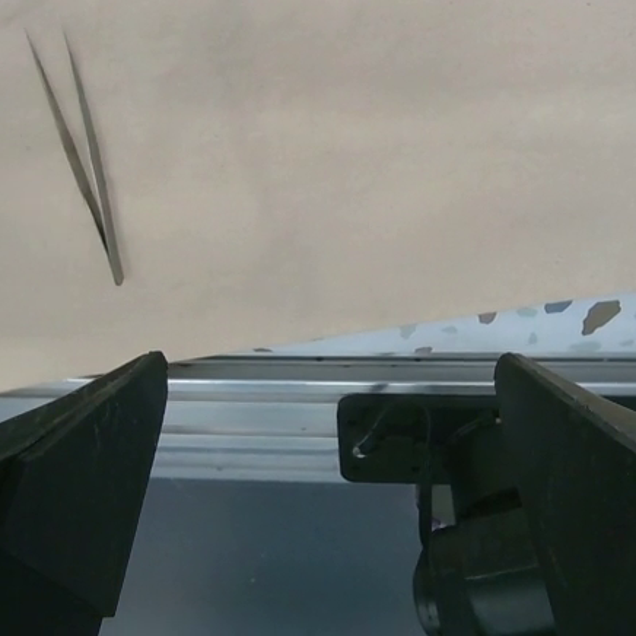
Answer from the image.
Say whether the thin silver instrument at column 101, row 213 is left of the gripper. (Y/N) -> Y
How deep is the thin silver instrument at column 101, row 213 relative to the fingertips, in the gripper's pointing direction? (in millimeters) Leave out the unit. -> 146
